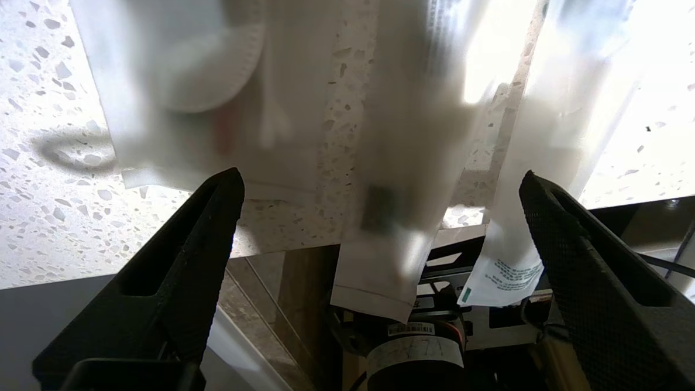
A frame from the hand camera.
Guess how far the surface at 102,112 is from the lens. 12.4 cm.
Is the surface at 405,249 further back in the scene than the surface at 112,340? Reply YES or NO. YES.
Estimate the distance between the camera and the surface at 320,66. 11.2 cm.
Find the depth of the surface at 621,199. 14.8 cm.
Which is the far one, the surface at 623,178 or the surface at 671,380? The surface at 623,178.
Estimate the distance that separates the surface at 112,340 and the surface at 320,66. 8.5 cm.
